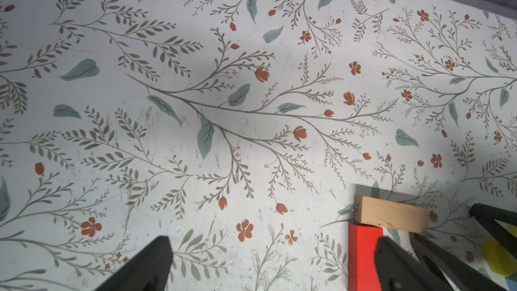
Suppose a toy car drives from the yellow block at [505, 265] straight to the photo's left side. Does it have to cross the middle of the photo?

Yes

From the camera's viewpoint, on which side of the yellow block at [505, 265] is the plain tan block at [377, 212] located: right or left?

Left

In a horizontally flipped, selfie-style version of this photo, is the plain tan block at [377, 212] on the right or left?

Left

